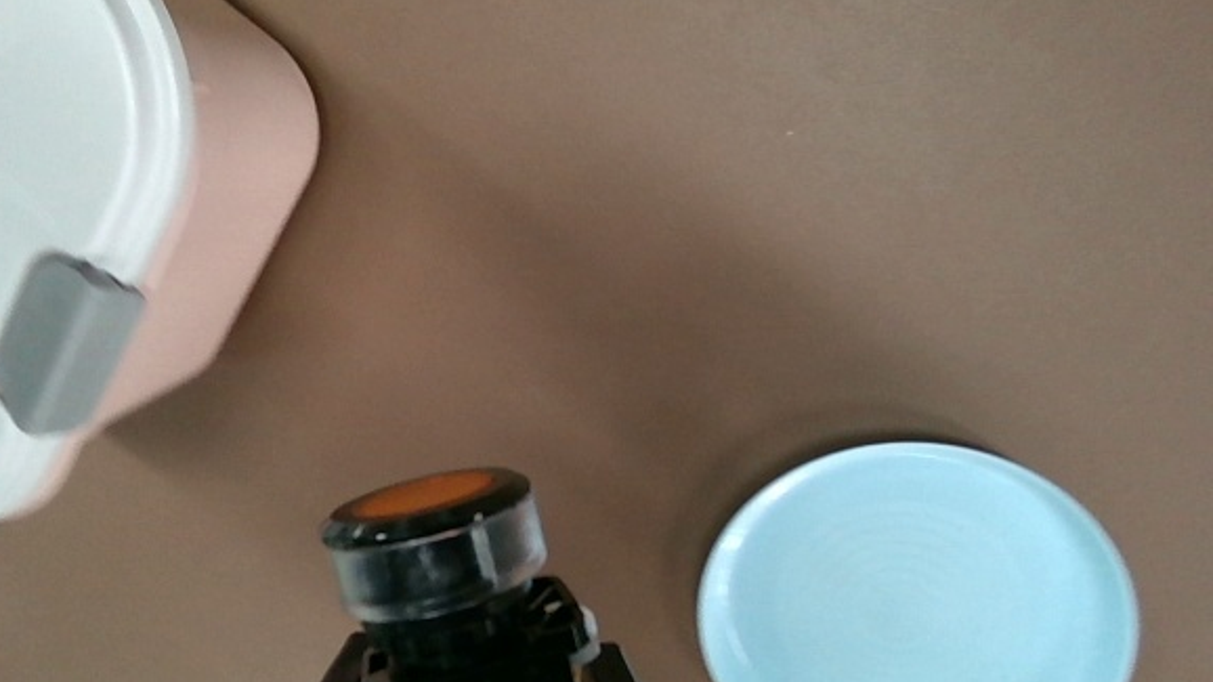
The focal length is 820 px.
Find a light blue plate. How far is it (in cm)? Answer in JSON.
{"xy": [916, 607], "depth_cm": 37.7}
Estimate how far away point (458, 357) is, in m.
0.407
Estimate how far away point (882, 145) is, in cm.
33.2
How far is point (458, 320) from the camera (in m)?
0.401
